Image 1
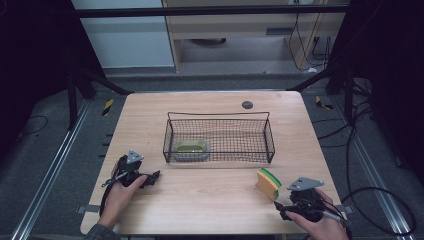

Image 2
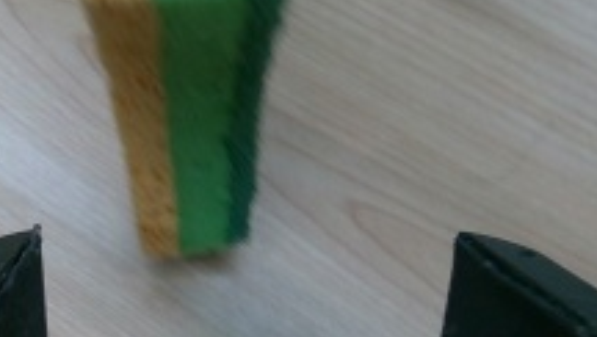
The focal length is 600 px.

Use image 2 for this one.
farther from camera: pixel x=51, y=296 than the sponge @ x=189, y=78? Yes.
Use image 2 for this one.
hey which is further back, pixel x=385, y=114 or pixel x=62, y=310 Pixel x=385, y=114 is the more distant one.
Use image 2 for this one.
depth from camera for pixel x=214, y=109 Somewhere near 9cm.
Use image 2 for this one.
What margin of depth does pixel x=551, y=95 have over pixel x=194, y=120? by 10cm
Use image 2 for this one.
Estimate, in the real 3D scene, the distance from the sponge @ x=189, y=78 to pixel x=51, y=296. The distance is about 8cm.
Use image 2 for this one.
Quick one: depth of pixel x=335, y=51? 18cm, roughly.
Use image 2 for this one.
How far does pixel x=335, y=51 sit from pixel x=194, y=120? Around 10cm.
